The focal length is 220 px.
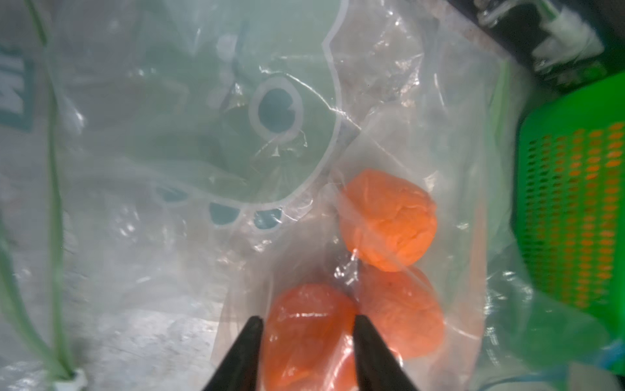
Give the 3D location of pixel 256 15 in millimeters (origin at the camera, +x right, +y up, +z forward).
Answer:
(-36, 115, 147)

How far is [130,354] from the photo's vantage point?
147mm

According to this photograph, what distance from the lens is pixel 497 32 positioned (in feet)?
0.704

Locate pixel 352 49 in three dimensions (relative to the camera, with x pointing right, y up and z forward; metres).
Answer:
(0.035, 0.111, 0.175)

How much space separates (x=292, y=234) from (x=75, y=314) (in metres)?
0.143

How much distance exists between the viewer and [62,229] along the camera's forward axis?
0.422ft

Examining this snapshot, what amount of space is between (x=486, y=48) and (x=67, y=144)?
355mm

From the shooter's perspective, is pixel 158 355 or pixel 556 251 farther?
pixel 556 251

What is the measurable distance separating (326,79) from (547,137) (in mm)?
244

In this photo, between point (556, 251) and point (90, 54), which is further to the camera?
point (556, 251)

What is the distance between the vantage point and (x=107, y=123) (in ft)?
0.428

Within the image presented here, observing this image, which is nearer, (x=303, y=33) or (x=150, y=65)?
(x=150, y=65)

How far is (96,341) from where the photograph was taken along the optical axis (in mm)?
140

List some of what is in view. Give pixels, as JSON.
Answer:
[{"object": "orange", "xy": [308, 341]}]

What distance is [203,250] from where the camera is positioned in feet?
0.508

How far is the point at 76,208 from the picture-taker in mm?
130

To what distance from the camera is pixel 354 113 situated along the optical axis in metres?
0.182

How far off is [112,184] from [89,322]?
0.083 m
